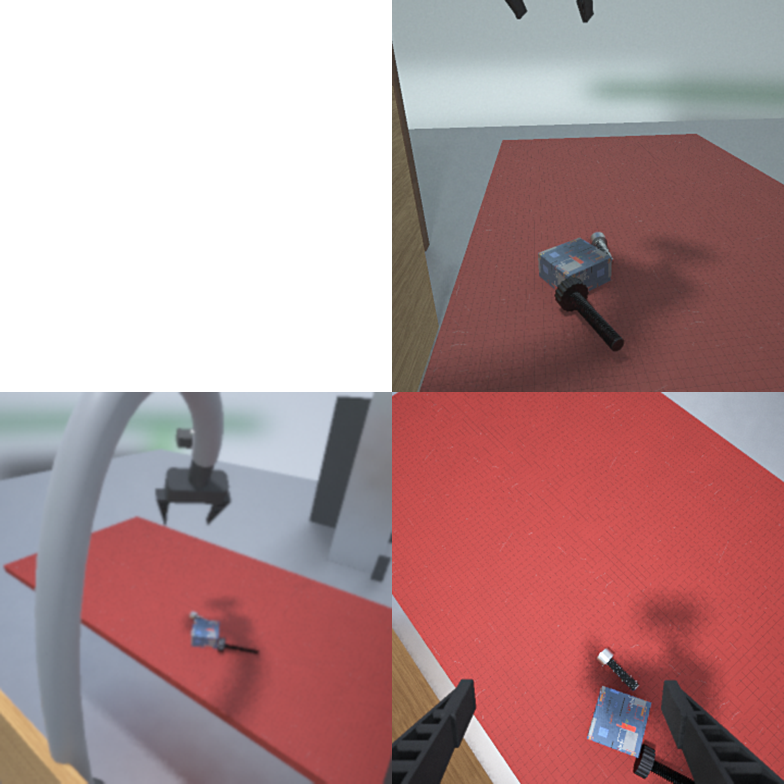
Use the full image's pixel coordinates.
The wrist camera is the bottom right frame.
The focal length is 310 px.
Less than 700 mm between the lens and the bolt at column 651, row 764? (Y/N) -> Y
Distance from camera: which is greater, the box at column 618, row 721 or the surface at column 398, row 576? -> the surface at column 398, row 576
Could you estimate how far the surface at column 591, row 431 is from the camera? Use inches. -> 24.0 in
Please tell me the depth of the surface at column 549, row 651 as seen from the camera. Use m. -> 0.473 m
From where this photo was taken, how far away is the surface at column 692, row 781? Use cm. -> 39.9 cm
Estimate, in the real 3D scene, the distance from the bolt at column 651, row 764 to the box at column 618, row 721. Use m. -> 0.063 m
